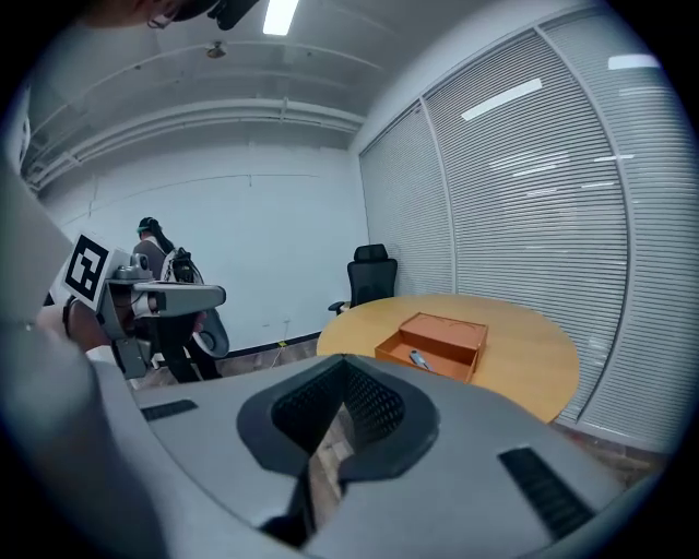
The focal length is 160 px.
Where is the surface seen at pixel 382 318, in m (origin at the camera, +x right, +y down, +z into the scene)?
(0.156, 0.199, 0.760)

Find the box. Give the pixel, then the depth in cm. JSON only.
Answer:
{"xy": [434, 342], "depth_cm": 40.8}

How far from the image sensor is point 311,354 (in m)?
1.759

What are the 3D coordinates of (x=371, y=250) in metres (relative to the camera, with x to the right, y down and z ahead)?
(0.231, -0.271, 1.707)

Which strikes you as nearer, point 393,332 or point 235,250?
point 393,332

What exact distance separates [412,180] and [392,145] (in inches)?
19.54

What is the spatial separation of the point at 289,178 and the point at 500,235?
7.211 feet

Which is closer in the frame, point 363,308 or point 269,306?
point 363,308

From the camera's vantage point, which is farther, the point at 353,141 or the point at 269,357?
the point at 353,141

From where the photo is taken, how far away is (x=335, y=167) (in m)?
2.053

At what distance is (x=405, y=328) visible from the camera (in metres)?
0.492

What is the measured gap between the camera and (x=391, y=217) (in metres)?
1.632

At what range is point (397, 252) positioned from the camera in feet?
5.409

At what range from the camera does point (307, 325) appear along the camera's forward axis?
207.8 cm

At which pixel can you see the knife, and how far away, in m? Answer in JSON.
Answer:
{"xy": [417, 356], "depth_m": 0.406}

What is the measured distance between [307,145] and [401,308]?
2355mm

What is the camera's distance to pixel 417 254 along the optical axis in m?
1.408

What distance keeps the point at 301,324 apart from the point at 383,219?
162.8 cm

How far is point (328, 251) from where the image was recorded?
6.943ft
